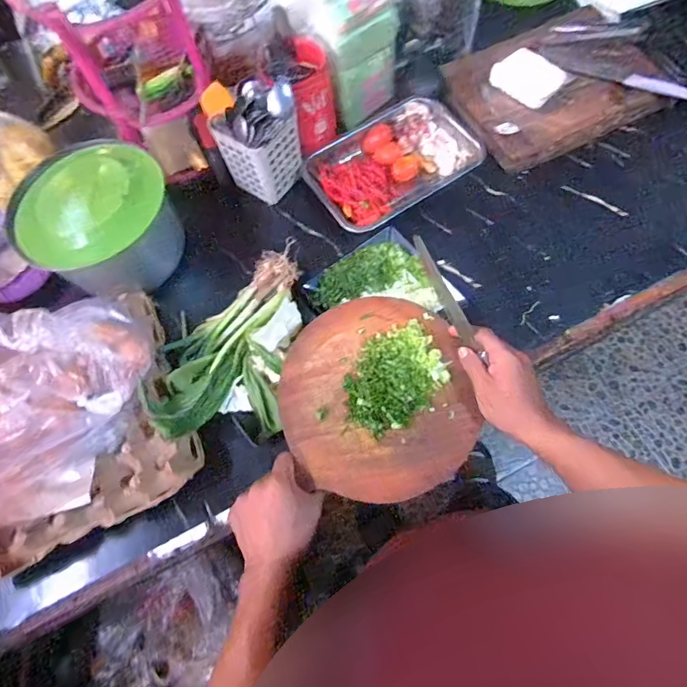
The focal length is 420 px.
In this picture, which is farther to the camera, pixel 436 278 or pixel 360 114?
pixel 360 114

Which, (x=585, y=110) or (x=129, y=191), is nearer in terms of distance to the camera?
(x=129, y=191)

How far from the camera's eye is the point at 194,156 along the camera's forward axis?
745 millimetres

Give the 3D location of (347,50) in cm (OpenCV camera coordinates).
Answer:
(0.7, -49.3, 71.5)

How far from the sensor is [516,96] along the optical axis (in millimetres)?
787

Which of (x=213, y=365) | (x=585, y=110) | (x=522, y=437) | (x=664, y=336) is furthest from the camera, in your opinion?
(x=664, y=336)

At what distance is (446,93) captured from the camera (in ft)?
2.667

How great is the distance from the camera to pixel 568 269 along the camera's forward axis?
28.16 inches

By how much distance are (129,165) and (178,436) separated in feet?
1.316

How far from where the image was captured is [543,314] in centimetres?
67.1

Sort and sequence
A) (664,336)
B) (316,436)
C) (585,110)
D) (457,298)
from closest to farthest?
(316,436)
(457,298)
(585,110)
(664,336)

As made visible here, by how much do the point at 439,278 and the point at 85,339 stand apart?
511 millimetres

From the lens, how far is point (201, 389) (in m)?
0.611

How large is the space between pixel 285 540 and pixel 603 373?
135.8 centimetres

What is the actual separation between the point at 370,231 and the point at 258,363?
291 millimetres

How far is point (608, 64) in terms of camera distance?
0.821 m

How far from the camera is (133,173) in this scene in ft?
2.064

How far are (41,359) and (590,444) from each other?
657 mm

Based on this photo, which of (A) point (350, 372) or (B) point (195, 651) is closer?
(A) point (350, 372)

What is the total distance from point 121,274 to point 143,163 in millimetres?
171

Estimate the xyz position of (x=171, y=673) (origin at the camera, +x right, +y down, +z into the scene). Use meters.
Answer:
(-0.318, 0.607, 0.783)

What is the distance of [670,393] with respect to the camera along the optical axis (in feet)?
4.642

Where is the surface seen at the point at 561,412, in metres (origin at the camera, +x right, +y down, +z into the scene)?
(0.726, 0.229, 1.415)
